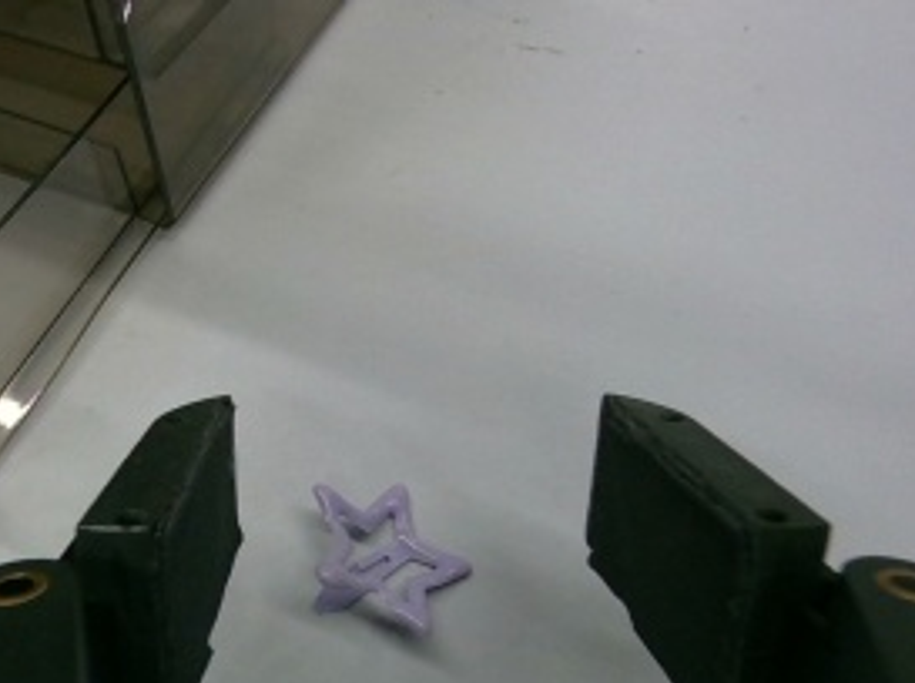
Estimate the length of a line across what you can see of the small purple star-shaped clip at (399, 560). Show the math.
True span: about 2.3 cm
Edges: (323, 560), (464, 560)
Span in pixels = 464 - 323 = 141 px
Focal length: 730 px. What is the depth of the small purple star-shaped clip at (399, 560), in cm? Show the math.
Distance from the camera = focal length * true span / span in pixels = 730 * 2.3 / 141 = 11.9 cm
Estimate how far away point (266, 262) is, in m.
0.15
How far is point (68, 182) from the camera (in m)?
0.16
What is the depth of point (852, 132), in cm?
18.0
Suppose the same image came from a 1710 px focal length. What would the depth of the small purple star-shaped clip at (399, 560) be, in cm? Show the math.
Distance from the camera = focal length * true span / span in pixels = 1710 * 2.3 / 141 = 27.9 cm
